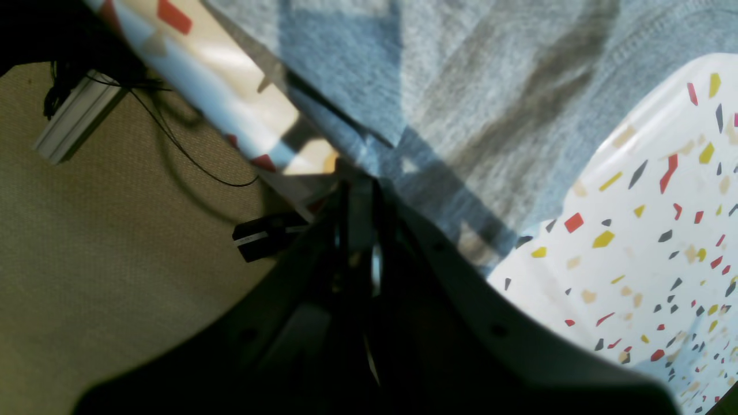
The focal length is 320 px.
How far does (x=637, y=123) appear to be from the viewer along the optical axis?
204mm

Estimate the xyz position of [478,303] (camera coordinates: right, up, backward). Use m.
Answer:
(0.022, -0.019, -0.063)

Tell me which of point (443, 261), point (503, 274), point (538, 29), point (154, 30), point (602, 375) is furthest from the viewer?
point (503, 274)

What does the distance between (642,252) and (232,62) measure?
1.099 feet

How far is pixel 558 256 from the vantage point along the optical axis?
0.775 ft

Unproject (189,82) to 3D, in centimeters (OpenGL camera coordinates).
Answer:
(-6.8, 4.8, -12.0)

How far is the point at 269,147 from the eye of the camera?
0.123 meters

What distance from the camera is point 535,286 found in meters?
0.243

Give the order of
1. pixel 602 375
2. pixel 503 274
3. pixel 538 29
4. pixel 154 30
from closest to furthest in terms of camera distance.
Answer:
pixel 602 375
pixel 154 30
pixel 538 29
pixel 503 274

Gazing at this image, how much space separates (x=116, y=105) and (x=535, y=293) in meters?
0.882

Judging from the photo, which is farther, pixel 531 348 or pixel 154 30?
pixel 154 30

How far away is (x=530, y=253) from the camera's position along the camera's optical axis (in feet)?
0.735

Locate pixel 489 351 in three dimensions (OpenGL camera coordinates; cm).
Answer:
(2.0, -2.3, -5.1)

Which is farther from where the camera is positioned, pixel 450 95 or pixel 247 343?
pixel 450 95

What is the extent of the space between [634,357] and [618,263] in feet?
0.604

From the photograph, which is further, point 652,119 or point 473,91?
point 652,119

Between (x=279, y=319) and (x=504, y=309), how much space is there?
0.143ft

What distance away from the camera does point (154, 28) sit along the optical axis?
109 mm

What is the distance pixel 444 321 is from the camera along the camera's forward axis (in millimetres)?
64

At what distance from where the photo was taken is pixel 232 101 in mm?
122

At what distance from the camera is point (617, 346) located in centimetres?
33.6

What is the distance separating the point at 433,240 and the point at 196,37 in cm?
10.9

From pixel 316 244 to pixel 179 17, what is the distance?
9.5cm
